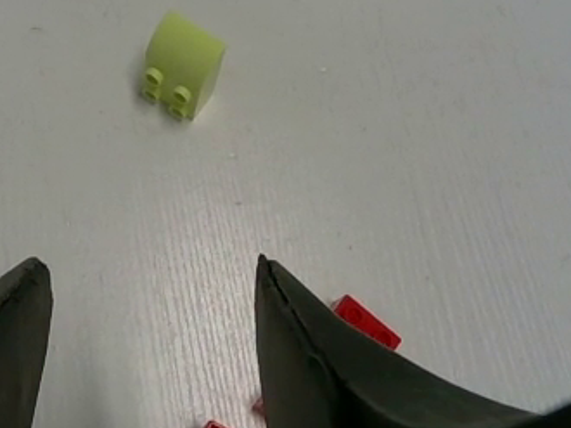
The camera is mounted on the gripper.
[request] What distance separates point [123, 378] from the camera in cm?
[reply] 29.4cm
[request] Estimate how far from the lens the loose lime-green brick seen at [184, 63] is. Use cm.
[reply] 30.6cm
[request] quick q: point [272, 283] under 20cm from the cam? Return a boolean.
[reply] true
